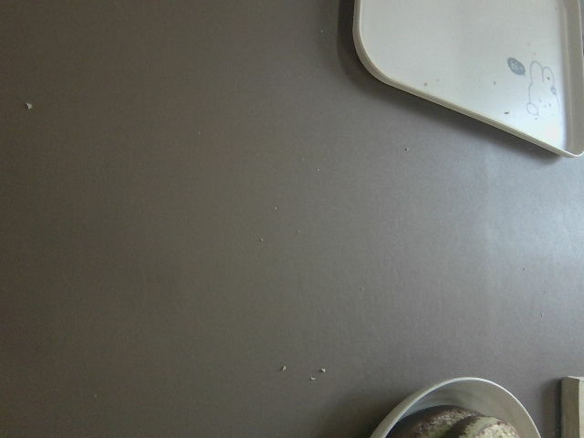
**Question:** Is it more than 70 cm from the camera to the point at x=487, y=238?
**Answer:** no

